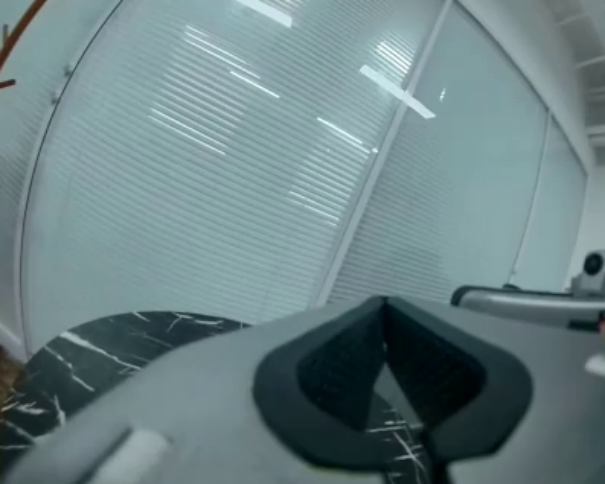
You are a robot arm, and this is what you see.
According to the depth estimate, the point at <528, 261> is 107.5 centimeters from the camera.
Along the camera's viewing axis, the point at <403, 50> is 64.1 centimeters out.
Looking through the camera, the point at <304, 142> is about 70.1 centimeters away.
